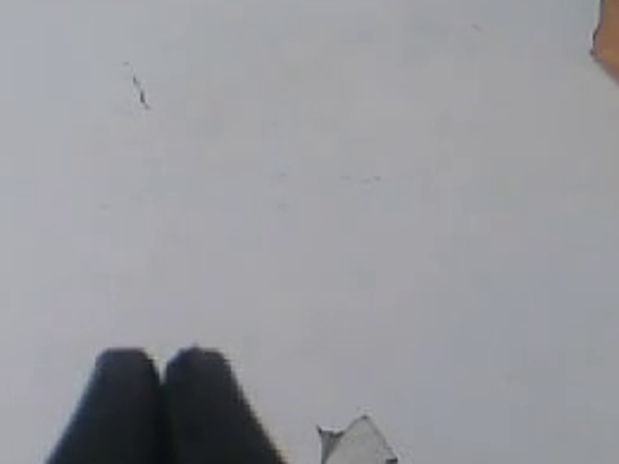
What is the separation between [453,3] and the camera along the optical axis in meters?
0.530

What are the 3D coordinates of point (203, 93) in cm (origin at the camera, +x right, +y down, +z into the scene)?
(-4.4, -5.8, 48.6)

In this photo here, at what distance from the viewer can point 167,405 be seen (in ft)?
0.339

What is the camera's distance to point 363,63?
19.56 inches

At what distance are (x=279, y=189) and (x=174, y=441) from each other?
0.337m

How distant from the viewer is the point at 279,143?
0.455m

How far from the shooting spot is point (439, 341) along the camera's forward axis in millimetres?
369

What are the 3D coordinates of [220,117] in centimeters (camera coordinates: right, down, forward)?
(-3.6, -4.6, 47.3)

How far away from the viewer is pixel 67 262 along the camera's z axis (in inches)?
16.04

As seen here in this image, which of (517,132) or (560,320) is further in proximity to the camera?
(517,132)

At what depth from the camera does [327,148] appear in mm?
450

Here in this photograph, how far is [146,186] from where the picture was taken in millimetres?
439

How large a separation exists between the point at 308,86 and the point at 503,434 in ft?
0.629

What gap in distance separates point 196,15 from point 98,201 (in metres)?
0.142

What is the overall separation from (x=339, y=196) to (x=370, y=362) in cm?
8.3

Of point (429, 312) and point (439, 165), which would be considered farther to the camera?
point (439, 165)

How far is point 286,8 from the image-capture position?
53.8 cm

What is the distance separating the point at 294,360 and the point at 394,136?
123mm

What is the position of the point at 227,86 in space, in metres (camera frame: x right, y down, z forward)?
(-0.034, -0.061, 0.489)
